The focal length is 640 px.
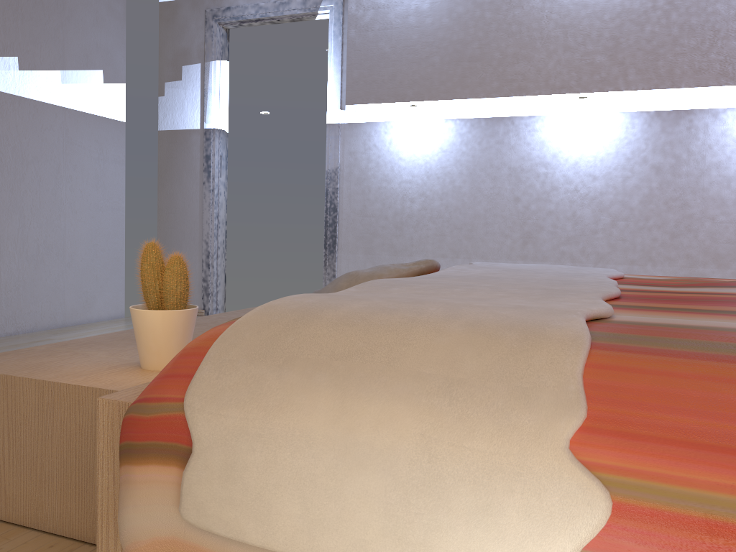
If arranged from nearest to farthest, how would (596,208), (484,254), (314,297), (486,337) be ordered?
(486,337) < (314,297) < (596,208) < (484,254)

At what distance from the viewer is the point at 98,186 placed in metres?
4.05

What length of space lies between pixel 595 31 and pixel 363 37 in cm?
129

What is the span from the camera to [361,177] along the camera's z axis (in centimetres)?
402

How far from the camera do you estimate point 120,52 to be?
417cm

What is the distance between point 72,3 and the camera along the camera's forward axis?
12.4ft

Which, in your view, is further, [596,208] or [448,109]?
[448,109]

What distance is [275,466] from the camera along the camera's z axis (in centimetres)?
74

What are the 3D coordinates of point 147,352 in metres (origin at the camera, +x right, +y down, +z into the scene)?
(-0.47, 0.16, 1.35)

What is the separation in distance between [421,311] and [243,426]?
279 mm

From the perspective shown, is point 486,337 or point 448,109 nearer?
point 486,337

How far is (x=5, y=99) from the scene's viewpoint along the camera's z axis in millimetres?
3406

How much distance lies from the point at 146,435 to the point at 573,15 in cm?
324

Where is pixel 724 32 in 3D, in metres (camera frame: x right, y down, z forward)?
(1.72, -1.17, 3.07)

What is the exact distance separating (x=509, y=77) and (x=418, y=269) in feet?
6.42

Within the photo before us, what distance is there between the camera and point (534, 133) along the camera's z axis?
3.63 meters

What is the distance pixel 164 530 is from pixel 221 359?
0.23m

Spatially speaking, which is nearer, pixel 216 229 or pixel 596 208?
pixel 596 208

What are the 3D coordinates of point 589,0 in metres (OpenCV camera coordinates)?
(1.14, -1.42, 3.28)

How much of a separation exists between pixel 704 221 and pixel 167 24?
3692 mm

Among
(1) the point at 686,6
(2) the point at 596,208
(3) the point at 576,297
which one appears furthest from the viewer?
(2) the point at 596,208

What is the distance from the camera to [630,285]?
5.44 feet

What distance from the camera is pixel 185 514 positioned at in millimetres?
792
